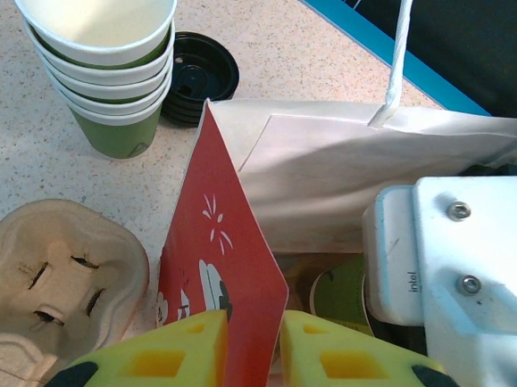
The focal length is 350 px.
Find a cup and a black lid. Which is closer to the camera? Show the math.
Cup: at (95, 26), depth ≈ 19.5 cm
Black lid: at (206, 71), depth ≈ 36.7 cm
Compare the depths: 19.5 < 36.7
Closer: cup
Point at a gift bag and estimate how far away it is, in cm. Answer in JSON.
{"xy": [283, 177], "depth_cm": 14.9}
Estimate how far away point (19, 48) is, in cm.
35.8
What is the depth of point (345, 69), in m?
0.47
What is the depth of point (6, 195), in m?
0.31
